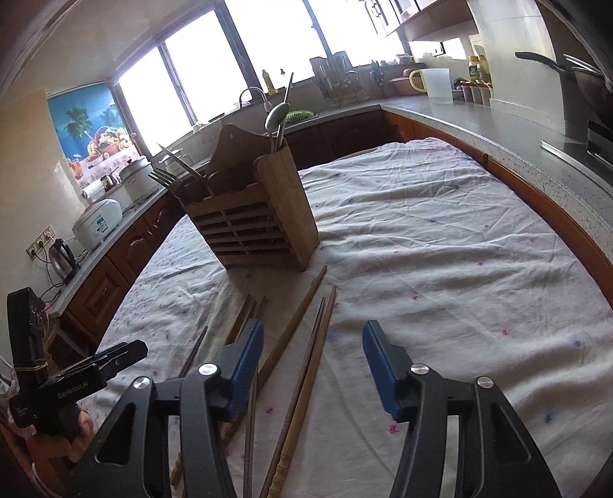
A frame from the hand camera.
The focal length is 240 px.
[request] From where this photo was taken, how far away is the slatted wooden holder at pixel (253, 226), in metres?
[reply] 0.239
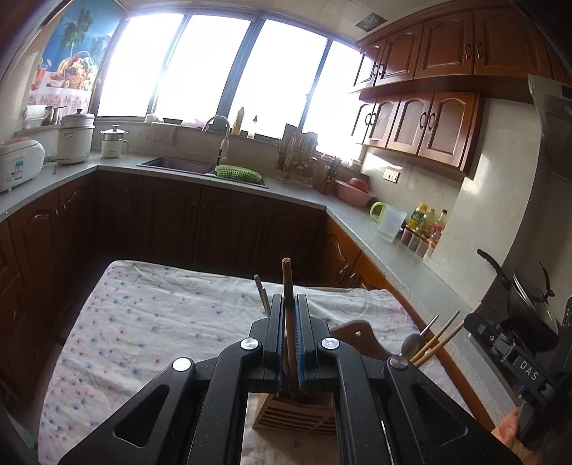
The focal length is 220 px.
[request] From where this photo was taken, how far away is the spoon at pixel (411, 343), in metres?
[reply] 0.216
